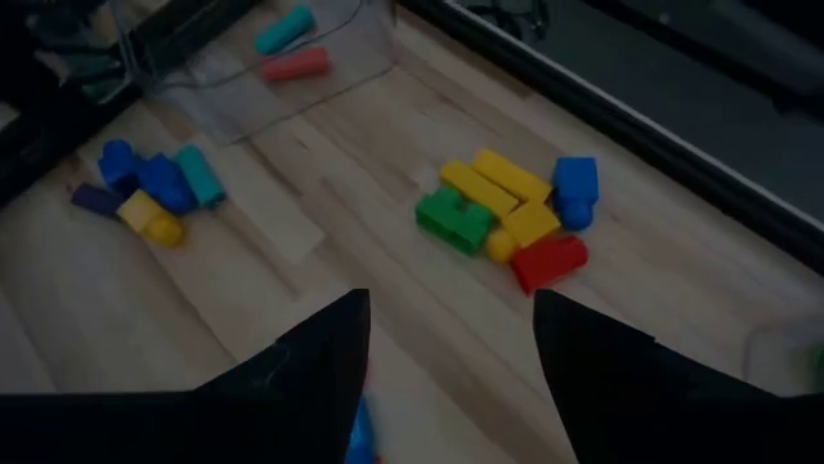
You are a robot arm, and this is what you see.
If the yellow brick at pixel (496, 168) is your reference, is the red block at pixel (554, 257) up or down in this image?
down
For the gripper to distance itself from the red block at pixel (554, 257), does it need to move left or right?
left
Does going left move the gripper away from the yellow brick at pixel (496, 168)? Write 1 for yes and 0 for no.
1
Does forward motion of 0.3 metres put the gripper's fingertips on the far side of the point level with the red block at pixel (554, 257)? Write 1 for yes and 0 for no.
1
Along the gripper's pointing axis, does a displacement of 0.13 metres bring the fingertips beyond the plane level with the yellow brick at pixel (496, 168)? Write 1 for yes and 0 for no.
0
